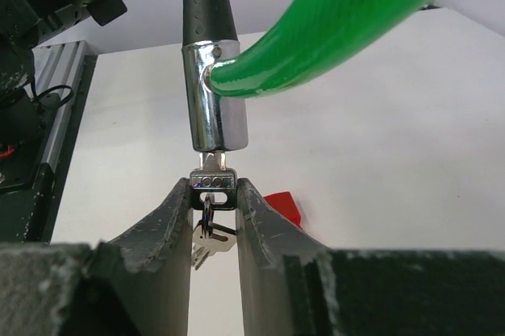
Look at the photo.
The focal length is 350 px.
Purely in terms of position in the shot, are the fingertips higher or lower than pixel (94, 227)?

higher

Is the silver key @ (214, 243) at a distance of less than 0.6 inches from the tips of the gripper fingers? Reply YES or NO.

NO

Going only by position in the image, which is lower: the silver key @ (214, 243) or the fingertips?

the silver key @ (214, 243)

